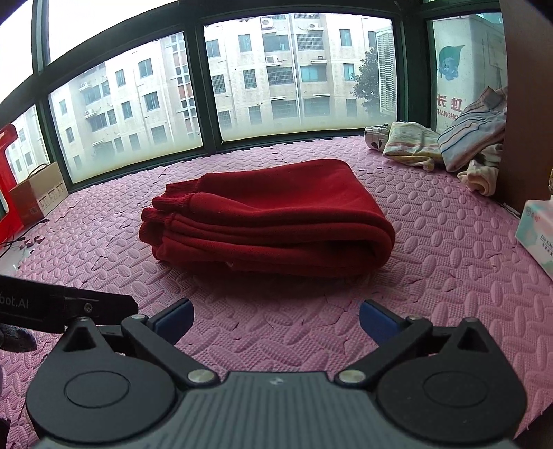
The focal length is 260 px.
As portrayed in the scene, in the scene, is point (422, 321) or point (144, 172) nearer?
point (422, 321)

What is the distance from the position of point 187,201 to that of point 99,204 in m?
0.430

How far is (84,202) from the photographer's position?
54.1cm

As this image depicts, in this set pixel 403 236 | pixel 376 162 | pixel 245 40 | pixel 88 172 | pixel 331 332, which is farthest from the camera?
pixel 88 172

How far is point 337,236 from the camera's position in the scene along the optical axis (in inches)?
7.97

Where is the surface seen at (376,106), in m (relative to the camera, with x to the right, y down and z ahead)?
(0.314, -0.415, 0.684)

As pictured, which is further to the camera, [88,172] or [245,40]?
[88,172]

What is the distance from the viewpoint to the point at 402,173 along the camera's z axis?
418 millimetres

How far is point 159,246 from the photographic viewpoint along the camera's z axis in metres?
0.238

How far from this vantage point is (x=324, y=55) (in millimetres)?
592

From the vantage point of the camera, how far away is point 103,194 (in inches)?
21.67

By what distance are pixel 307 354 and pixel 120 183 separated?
666 millimetres

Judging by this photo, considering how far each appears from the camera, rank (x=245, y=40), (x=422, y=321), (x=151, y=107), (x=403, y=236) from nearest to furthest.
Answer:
(x=422, y=321), (x=403, y=236), (x=245, y=40), (x=151, y=107)

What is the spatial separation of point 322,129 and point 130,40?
65.4cm

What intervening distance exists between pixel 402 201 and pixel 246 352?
0.940ft

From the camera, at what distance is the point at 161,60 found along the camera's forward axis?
0.561 meters

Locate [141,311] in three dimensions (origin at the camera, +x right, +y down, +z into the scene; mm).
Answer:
(-129, 69, 216)

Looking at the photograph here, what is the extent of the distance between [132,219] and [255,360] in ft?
1.160

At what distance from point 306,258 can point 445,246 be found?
16.4 cm

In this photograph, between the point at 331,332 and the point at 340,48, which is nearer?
the point at 331,332

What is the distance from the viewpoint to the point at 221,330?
0.629 feet

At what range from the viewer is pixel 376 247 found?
7.95 inches

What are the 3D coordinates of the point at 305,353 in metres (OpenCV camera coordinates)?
(0.021, 0.079, 0.166)
